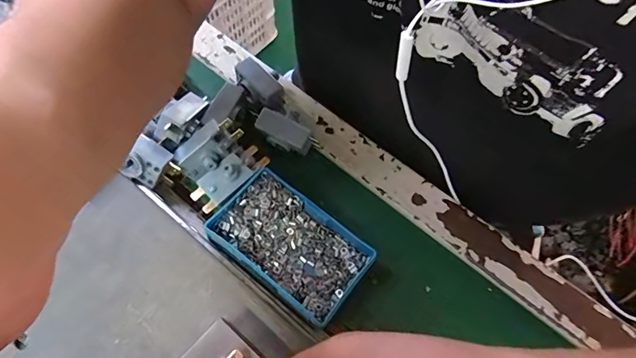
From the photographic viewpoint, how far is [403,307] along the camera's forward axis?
0.317 meters

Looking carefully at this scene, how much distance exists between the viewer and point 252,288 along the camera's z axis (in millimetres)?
291

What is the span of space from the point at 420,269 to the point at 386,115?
0.440ft

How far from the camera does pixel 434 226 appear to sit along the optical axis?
0.335 m

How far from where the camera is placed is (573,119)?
24.0 cm

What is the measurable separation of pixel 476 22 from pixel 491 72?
0.117 feet

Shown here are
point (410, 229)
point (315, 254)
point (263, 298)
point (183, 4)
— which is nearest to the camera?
point (183, 4)

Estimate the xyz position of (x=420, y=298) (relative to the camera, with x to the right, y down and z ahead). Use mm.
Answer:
(81, 95, 322)

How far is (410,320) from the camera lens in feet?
1.018

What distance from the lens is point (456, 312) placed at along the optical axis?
12.41 inches

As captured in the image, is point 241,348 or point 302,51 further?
point 302,51

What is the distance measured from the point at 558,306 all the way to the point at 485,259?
61 millimetres

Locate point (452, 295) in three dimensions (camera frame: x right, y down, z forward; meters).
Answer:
(0.107, 0.093, 0.326)

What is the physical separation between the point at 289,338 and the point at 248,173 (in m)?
0.129

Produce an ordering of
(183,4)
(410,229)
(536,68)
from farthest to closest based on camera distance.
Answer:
(410,229)
(183,4)
(536,68)

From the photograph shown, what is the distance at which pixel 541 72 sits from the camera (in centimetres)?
22.9

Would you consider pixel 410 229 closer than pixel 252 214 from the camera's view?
No

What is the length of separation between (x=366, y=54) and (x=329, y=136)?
0.261 feet

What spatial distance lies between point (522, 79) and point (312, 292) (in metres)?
0.200

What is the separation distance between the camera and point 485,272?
32.0 centimetres

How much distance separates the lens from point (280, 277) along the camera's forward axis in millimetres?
306

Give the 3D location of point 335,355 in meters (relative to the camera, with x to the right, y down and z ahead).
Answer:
(0.008, 0.075, 0.173)

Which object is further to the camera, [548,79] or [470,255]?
[470,255]
